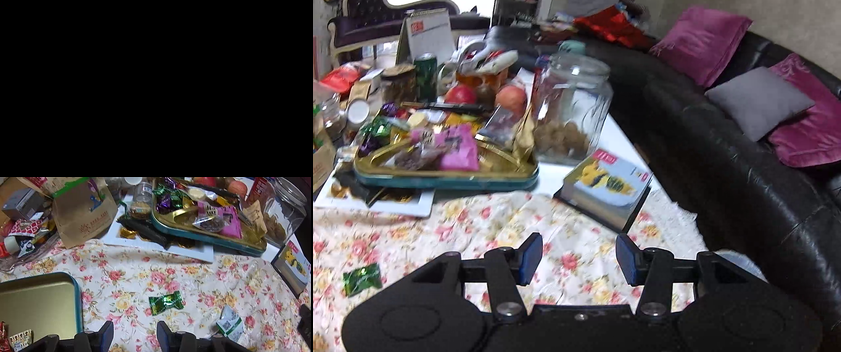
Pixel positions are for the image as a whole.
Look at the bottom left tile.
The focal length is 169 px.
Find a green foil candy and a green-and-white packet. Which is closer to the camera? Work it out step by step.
Green foil candy: pixel (166, 301), depth ≈ 27.3 cm
Green-and-white packet: pixel (230, 324), depth ≈ 23.4 cm
Depths: 23.4 < 27.3
Answer: green-and-white packet
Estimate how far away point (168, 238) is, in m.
0.318
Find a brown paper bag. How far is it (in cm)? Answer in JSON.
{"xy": [80, 206], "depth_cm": 29.9}
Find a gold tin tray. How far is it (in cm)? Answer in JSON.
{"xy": [22, 301], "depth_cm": 28.5}
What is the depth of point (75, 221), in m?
0.308
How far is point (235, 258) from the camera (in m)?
0.306
